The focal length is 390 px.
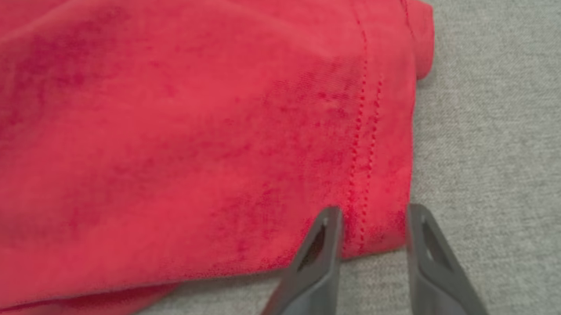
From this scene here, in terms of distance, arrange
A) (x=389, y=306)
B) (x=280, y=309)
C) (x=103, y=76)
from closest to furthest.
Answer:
1. (x=280, y=309)
2. (x=389, y=306)
3. (x=103, y=76)

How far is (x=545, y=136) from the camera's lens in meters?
0.116

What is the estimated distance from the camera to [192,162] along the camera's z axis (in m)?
0.105

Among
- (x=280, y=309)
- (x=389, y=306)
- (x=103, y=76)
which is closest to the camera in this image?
(x=280, y=309)

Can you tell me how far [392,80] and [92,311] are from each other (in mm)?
103

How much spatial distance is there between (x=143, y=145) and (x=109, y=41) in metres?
0.035

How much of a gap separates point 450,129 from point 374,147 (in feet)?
0.129

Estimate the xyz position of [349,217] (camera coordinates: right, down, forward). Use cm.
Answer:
(1.8, 1.6, 10.1)

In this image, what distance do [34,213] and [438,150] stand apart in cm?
11.3

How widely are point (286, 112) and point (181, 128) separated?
0.088ft

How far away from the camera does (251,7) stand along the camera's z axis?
13.6 centimetres

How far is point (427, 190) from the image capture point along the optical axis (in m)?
0.114

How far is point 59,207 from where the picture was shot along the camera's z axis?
10.3cm

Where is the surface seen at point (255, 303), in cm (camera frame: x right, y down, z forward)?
(-0.6, 3.9, 10.4)

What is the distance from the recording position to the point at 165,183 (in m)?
0.104

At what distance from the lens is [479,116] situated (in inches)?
5.01

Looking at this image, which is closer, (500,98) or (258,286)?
(258,286)

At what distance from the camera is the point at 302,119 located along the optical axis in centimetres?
10.8

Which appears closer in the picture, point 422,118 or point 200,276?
point 200,276

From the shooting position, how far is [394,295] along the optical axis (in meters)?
0.097

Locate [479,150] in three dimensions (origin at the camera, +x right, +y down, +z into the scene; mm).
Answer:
(65, -3, 118)

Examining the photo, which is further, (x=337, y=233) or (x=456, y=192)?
(x=456, y=192)
